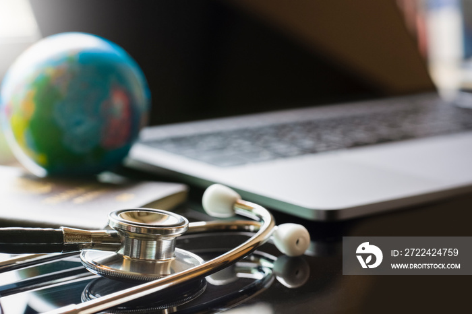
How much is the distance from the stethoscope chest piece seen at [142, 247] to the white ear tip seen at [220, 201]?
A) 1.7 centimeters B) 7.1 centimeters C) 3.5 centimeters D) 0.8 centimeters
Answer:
B
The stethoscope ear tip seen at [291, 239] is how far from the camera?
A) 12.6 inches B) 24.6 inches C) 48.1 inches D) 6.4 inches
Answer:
A
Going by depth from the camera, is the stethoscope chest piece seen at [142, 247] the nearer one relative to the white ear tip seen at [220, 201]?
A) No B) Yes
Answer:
B
